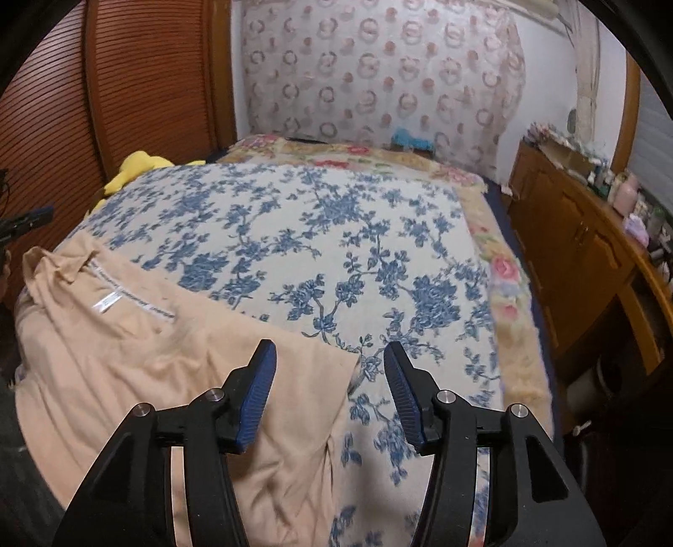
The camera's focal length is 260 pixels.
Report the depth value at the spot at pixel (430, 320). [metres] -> 0.201 metres.
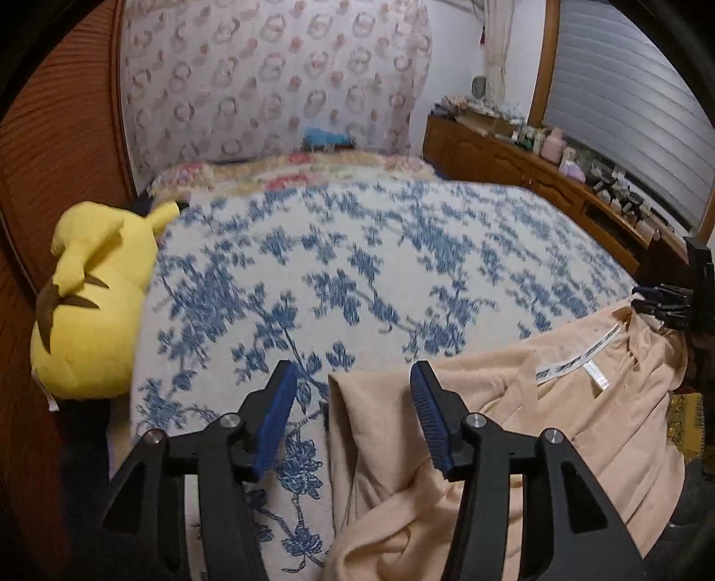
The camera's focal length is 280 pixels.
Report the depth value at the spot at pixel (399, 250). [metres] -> 0.253 metres.
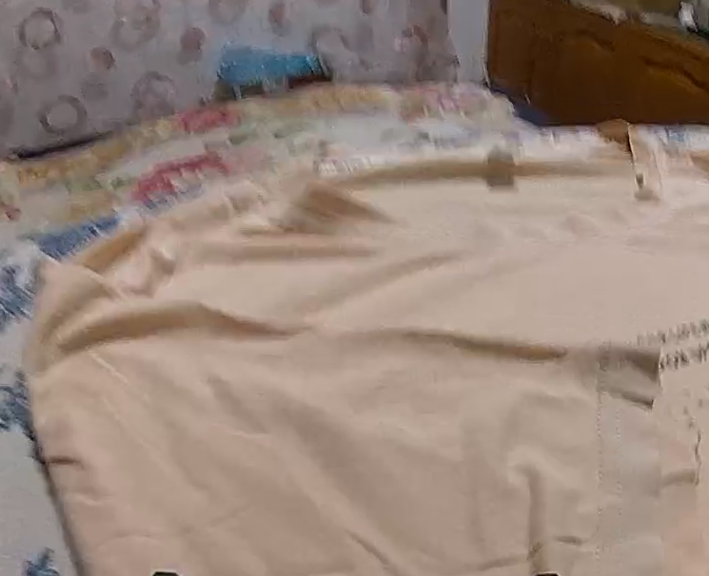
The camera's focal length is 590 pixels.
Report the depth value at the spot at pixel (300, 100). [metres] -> 1.317 metres.
